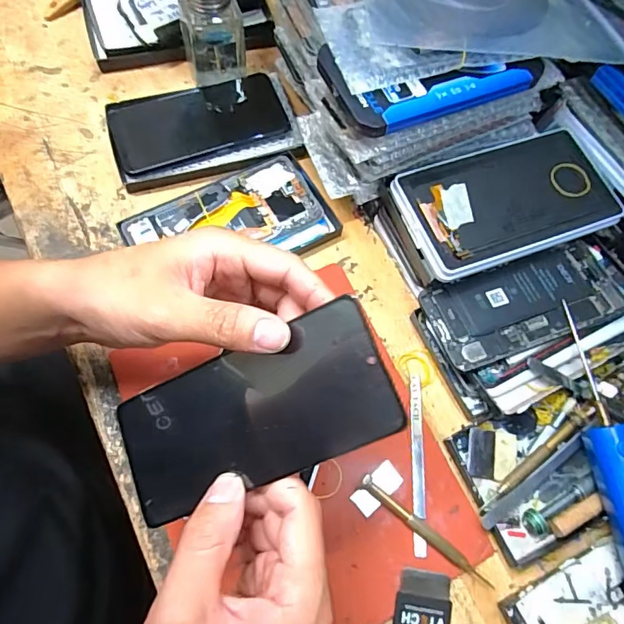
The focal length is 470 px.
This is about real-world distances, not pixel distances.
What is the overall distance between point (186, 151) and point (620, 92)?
0.370 m

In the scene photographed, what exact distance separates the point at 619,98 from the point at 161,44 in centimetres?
43.1

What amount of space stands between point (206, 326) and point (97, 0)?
1.559 ft

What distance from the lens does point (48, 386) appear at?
0.498 m

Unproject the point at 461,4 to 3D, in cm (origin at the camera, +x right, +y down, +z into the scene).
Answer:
(10.7, -22.0, 32.8)

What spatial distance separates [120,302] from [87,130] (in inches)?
11.85

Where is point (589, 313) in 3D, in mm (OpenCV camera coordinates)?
(222, 1, 371)

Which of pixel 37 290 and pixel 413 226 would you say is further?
pixel 413 226

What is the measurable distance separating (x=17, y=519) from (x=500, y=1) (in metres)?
0.487

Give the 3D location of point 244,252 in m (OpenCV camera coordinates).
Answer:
(-0.036, -0.031, 0.247)

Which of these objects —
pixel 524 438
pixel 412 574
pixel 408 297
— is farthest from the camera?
pixel 408 297

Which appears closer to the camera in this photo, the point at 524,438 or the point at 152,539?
the point at 152,539

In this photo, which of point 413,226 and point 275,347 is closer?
point 275,347

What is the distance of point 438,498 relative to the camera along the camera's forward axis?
351 mm

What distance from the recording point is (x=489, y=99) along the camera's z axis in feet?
1.139

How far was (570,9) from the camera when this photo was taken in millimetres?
351

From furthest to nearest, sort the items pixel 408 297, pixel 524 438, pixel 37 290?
pixel 408 297
pixel 524 438
pixel 37 290

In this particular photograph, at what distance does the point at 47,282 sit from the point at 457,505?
0.311m

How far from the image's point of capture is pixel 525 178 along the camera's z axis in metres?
0.399

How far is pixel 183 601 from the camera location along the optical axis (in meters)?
0.197

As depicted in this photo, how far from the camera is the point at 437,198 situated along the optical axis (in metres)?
0.387

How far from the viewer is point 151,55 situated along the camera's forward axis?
0.474 meters

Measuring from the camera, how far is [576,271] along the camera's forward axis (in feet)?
1.272
